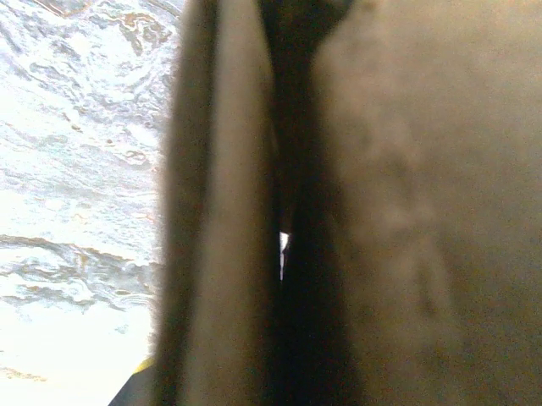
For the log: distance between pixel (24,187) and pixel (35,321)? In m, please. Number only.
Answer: 0.13
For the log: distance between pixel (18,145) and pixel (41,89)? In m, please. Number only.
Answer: 0.06
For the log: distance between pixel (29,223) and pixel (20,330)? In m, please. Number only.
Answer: 0.10
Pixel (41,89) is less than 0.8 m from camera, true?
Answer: yes
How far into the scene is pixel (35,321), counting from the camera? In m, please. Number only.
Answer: 0.32
